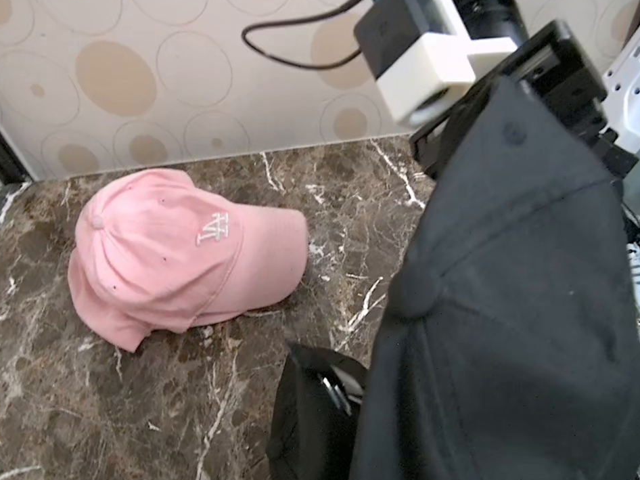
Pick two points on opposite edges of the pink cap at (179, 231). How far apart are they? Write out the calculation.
Real size ≈ 18.9 cm
Opposite edges: (159, 168), (209, 323)
Size in pixels = √((209 - 159)² + (323 - 168)²) = 163 px
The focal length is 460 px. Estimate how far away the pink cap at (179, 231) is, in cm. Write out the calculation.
Depth = focal length · real size / size in pixels = 460 · 18.9 / 163 = 53.3 cm
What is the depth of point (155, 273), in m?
0.478
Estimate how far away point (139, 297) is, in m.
0.461
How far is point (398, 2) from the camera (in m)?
0.184
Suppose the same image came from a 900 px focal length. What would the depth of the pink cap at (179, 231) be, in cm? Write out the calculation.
Depth = focal length · real size / size in pixels = 900 · 18.9 / 163 = 104.4 cm
